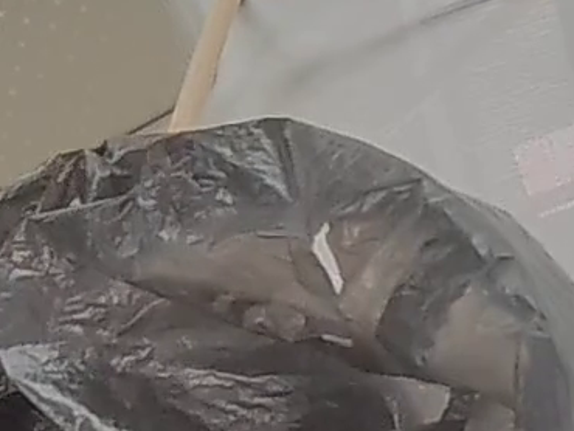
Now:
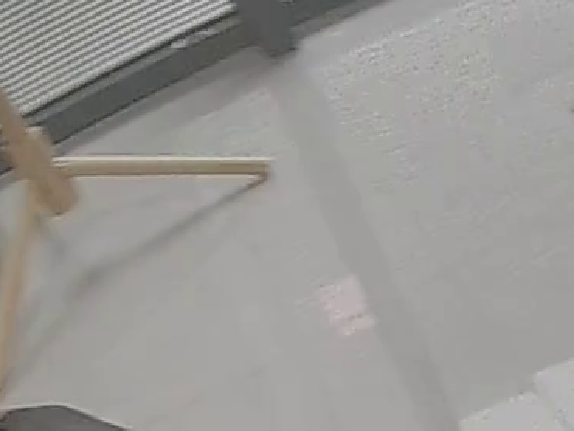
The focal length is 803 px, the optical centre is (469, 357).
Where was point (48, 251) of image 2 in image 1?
[252, 39]
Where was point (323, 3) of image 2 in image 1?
out of view
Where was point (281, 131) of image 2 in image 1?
out of view
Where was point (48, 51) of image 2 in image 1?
out of view
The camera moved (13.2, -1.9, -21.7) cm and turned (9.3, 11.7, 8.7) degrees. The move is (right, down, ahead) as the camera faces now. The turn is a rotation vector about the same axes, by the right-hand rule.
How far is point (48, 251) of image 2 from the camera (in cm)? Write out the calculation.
In image 1: (252, 39)
Lens distortion: too large to triangulate
Depth by eye: about 111.3 cm
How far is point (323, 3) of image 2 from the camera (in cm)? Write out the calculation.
In image 1: out of view, so can't triangulate
Depth by eye: about 144.1 cm
